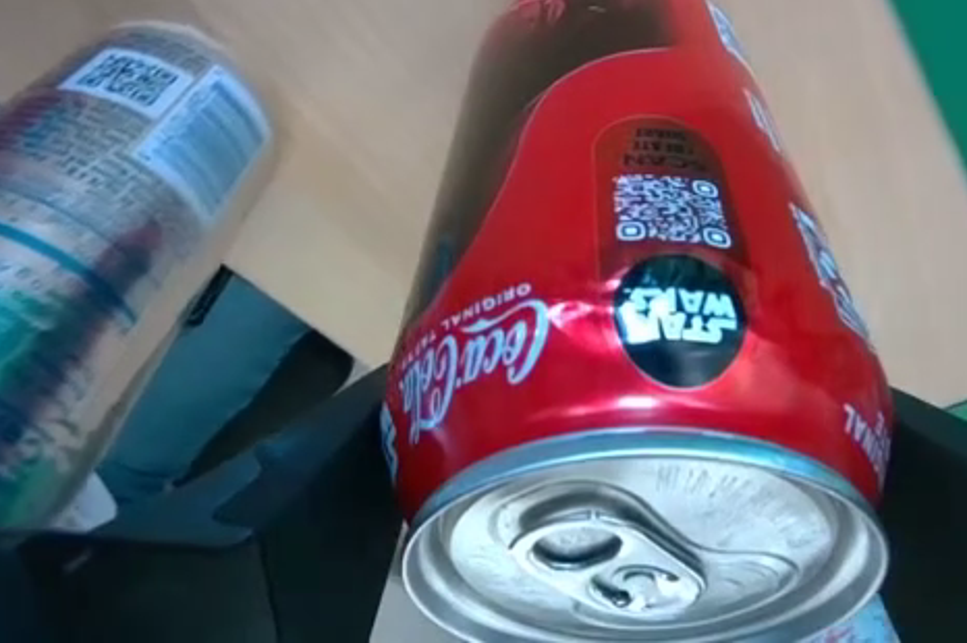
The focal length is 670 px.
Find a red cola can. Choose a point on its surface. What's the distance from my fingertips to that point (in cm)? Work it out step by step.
Where the fingertips would meet: pixel (620, 394), depth ≈ 11.0 cm
Red cola can: pixel (638, 413), depth ≈ 6.7 cm
Forward = object depth - fingertip depth = 6.7 - 11.0 = -4.3 cm
Right of the fingertips ≈ -0.2 cm
Down from the fingertips ≈ -0.5 cm
Straight-line distance = √(forward² + right² + down²) = √((-4.3)² + (-0.2)² + (-0.5)²) = 4.3 cm
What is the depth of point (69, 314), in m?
0.108
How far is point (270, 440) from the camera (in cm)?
7.6
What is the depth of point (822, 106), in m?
0.171
